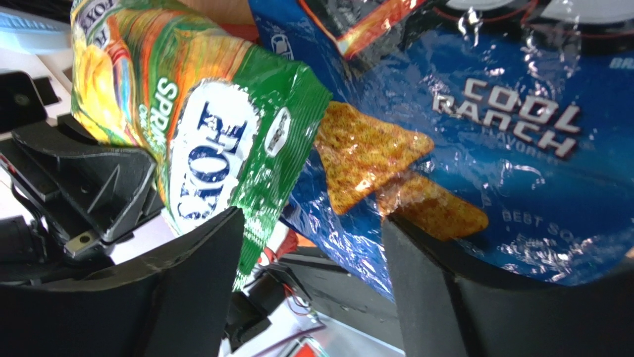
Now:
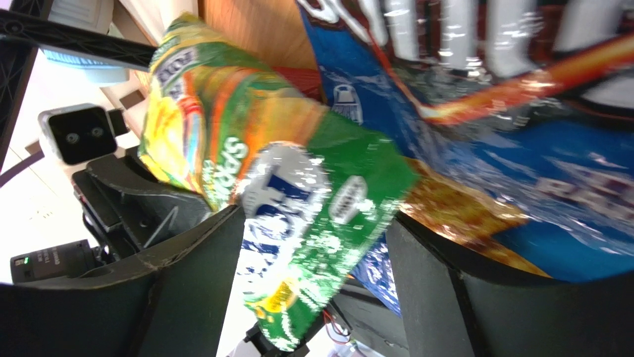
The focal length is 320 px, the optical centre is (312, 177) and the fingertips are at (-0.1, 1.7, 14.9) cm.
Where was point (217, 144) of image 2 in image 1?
[149, 87]
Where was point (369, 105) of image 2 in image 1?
[300, 52]
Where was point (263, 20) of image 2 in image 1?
out of view
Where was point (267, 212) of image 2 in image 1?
[204, 153]
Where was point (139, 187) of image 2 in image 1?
[77, 149]
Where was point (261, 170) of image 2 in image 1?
[193, 108]
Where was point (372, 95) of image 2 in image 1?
[302, 42]
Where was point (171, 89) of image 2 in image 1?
[96, 36]
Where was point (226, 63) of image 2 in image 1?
[151, 6]
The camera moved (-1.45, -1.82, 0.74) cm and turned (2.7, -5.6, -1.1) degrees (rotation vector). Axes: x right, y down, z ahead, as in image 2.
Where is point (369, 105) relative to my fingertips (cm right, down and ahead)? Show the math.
Same point in image 1: (300, 52)
Lens distortion: small
With the camera's turn undone = (300, 52) rotated by (-2.7, 5.6, 1.1) degrees = (333, 69)
Shift in x = 333 - 369 = -36 px
Pixels from centre = 333 - 312 = 21 px
Depth = (focal length · move right - pixels from centre · move ahead) / shift = (320 · (-1.45) - 21 · 0.74) / (-36) = (-464 - 15.54) / (-36) = -479.54 / (-36) = 13.3 cm
Right of the camera = (x - centre x) · depth / focal length = (369 - 312) · 13.3 / 320 = 2.4 cm
Down from the camera = (y - centre y) · depth / focal length = (105 - 177) · 13.3 / 320 = -3.0 cm
From the fingertips = (right, down, depth) - fingertips = (2.4, -3.0, 13.3) - (-0.1, 1.7, 14.9) = (2.5, -4.7, -1.6) cm
Between the fingers? no
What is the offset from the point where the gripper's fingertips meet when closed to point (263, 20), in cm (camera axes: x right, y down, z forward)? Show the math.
Same point in image 1: out of view, so can't triangulate
Depth ≈ 19.5 cm
Right of the camera = (x - centre x) · depth / focal length = (263 - 312) · 19.5 / 320 = -3.0 cm
Down from the camera = (y - centre y) · depth / focal length = (20 - 177) · 19.5 / 320 = -9.6 cm
From the fingertips = (right, down, depth) - fingertips = (-3.0, -9.6, 19.5) - (-0.1, 1.7, 14.9) = (-2.9, -11.3, 4.6) cm
Between the fingers? no
